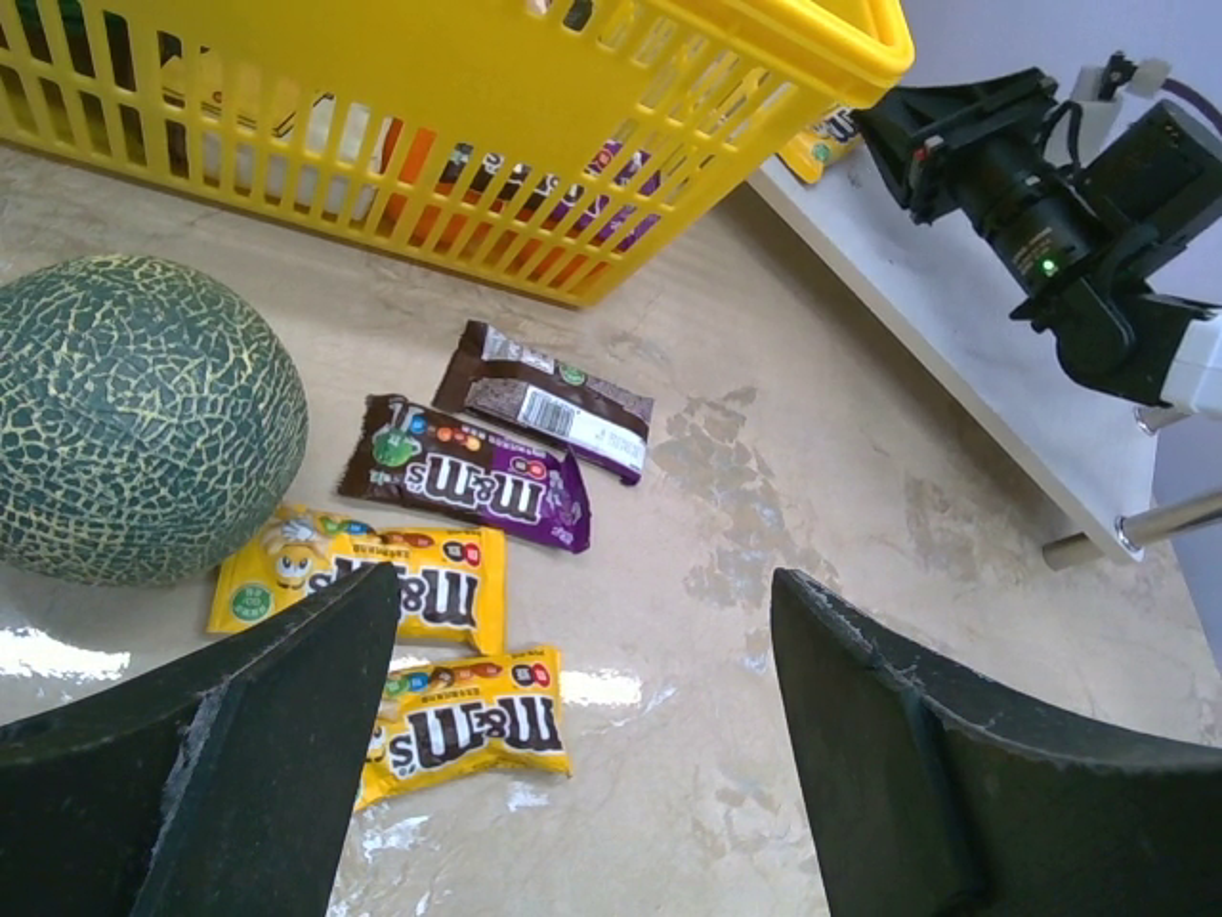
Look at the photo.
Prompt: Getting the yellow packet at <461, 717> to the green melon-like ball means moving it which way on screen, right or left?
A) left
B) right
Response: A

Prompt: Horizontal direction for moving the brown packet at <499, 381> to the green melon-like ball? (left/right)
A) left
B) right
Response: A

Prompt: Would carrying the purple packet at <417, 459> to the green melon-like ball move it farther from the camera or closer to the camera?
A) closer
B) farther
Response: A

